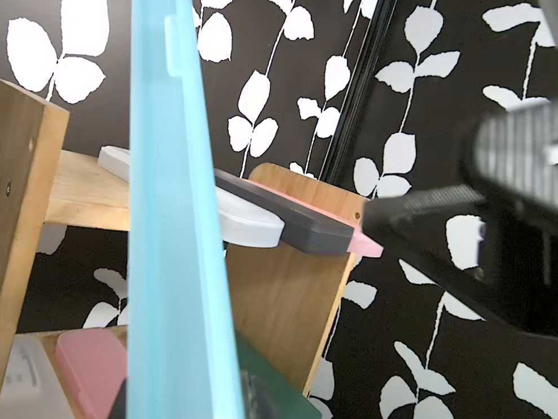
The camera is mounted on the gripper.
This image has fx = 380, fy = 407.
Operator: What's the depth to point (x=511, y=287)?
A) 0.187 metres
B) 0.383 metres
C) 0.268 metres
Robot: A
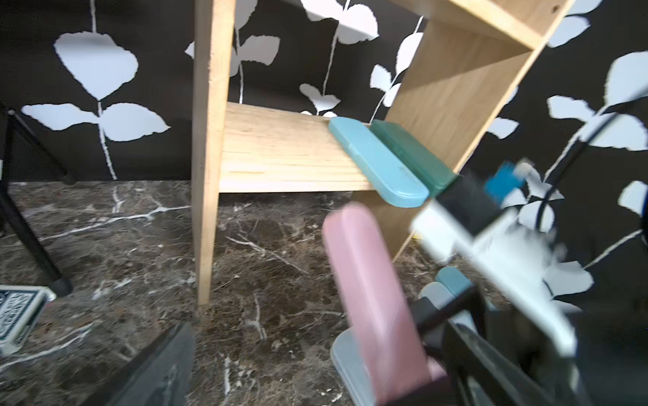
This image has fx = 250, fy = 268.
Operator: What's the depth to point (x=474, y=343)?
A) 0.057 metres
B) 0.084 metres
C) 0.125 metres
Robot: B
